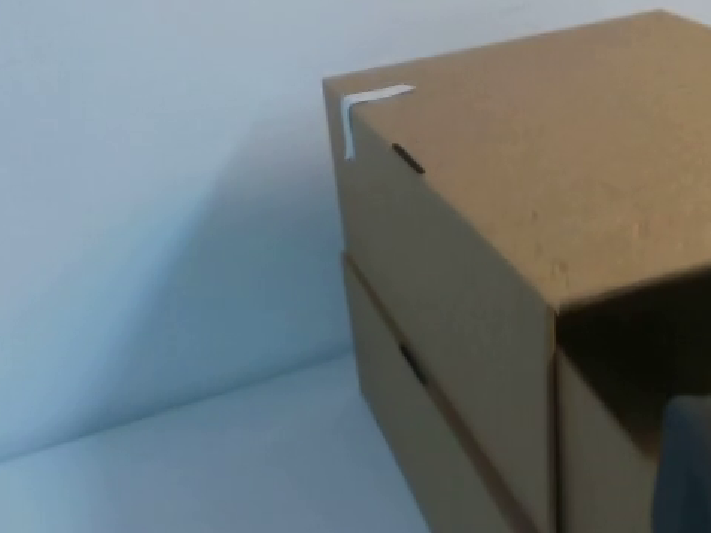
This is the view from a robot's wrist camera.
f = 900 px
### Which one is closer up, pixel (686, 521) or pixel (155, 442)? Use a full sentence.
For pixel (686, 521) versus pixel (155, 442), closer to the camera is pixel (686, 521).

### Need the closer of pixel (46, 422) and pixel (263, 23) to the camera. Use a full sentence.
Checking pixel (46, 422) against pixel (263, 23), the one with less depth is pixel (263, 23).

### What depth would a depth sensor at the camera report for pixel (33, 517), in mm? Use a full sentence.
The z-distance from the camera to pixel (33, 517) is 730 millimeters.

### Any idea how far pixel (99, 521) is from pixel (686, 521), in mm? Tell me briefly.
Straight-line distance, pixel (99, 521) to pixel (686, 521): 675 millimeters.

